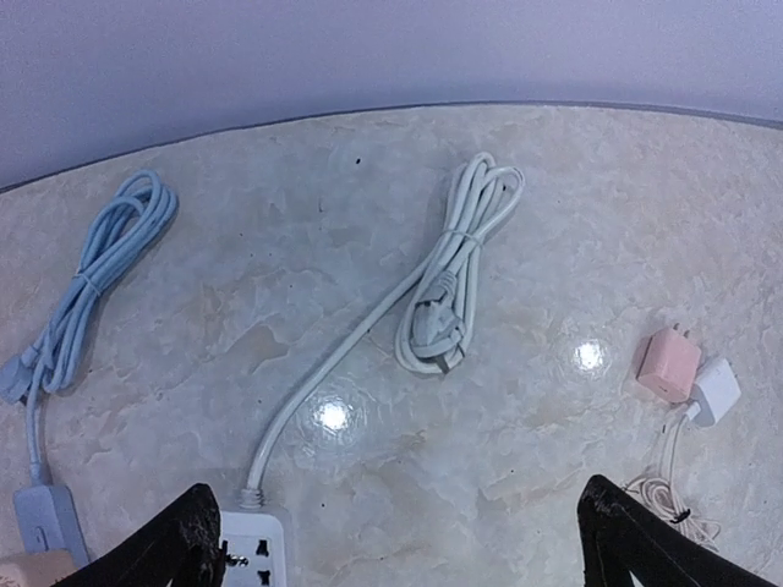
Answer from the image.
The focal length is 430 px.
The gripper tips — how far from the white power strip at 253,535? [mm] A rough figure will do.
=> 170 mm.
